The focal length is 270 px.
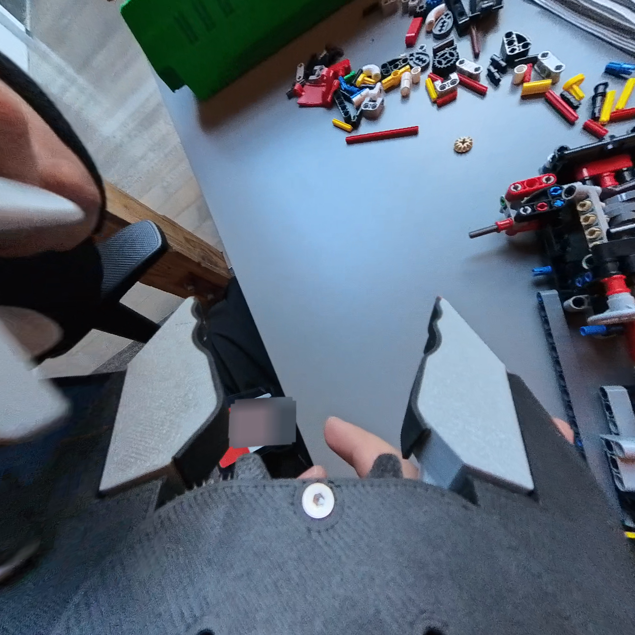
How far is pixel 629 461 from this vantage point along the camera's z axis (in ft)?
0.406

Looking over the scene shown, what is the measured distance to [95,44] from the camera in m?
2.467

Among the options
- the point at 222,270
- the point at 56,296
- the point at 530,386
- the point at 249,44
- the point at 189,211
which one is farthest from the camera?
the point at 189,211

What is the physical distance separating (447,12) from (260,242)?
0.857ft

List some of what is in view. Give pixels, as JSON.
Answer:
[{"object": "brick model", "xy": [591, 240]}]

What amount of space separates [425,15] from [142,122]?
230.3 centimetres

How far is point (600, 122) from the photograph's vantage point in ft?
0.571

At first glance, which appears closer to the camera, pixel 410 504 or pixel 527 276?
pixel 410 504

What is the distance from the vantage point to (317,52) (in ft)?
0.949

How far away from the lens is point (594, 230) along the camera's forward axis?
0.136m

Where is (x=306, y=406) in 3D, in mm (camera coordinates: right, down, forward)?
(-9, 68, 205)

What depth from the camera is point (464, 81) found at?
0.706ft

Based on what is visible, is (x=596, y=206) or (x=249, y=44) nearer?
(x=596, y=206)

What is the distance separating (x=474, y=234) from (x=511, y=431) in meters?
0.143

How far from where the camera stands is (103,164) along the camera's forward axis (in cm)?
188.2

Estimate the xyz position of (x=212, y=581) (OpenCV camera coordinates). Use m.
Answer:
(-0.016, 0.040, 0.040)

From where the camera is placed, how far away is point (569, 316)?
15.9cm

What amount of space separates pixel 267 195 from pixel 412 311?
18.5cm
